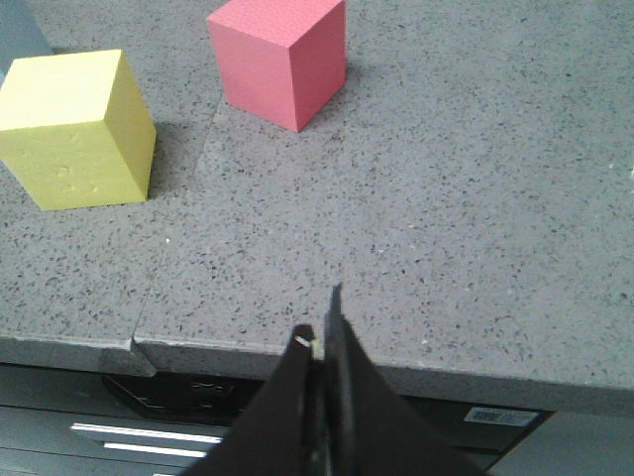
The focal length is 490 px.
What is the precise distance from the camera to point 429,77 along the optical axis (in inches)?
13.51

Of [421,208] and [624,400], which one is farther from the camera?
[421,208]

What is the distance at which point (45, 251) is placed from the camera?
10.54 inches

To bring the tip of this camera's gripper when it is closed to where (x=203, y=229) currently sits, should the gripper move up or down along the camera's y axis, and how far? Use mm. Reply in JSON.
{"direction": "up", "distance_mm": 30}

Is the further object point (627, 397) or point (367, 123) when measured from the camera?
point (367, 123)

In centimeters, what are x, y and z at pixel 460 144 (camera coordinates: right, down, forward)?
(9.0, -5.1, 30.2)

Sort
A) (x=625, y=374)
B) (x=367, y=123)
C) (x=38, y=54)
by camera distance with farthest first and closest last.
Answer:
(x=38, y=54) → (x=367, y=123) → (x=625, y=374)

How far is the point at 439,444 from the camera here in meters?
0.067

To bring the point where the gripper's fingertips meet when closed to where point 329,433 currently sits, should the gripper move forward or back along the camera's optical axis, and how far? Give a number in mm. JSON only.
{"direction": "back", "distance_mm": 19}

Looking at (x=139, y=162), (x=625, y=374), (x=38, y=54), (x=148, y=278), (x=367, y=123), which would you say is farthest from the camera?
(x=38, y=54)

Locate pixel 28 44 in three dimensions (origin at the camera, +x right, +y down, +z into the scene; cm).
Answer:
(-20.7, -13.2, 35.6)

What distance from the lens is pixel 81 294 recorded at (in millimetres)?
250

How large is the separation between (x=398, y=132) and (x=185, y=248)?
0.150m

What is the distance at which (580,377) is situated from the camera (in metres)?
0.214

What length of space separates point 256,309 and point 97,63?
6.18 inches

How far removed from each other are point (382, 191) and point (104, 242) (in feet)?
0.518

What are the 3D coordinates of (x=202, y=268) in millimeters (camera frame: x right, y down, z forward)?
(-58, 22, 256)

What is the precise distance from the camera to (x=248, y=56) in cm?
28.9

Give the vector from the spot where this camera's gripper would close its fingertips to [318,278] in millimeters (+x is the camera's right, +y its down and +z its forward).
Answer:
(-1, -5, 133)

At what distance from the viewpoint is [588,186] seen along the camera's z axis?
10.90 inches

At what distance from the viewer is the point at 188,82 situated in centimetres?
35.2

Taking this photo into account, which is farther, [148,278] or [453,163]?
[453,163]

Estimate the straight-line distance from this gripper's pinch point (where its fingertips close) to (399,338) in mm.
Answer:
119

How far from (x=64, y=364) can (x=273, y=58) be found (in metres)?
0.198

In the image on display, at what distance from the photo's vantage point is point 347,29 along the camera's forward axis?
385 mm

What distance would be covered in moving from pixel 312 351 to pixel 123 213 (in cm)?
21.7

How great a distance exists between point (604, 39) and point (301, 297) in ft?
0.995
